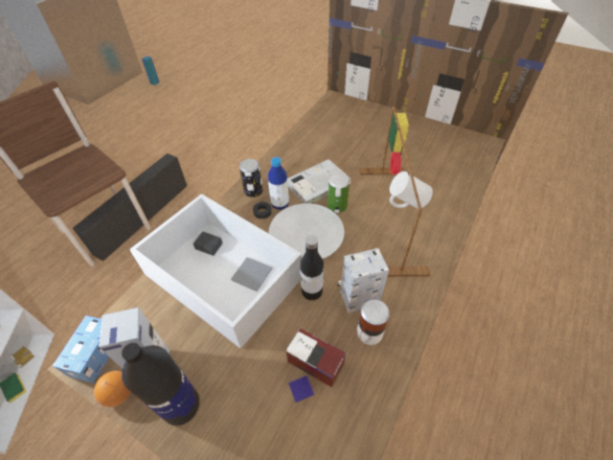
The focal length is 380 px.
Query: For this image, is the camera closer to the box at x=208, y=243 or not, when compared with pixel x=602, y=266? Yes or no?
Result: yes
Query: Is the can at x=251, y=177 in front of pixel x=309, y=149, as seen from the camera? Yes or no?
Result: yes
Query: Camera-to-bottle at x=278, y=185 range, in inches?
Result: 46.4 in
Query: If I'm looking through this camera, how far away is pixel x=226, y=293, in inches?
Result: 41.6 in
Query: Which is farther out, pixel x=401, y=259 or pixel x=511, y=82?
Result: pixel x=511, y=82
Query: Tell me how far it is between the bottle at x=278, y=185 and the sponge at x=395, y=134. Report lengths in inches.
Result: 15.5 in
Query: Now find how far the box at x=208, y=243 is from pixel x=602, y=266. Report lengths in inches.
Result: 89.2 in
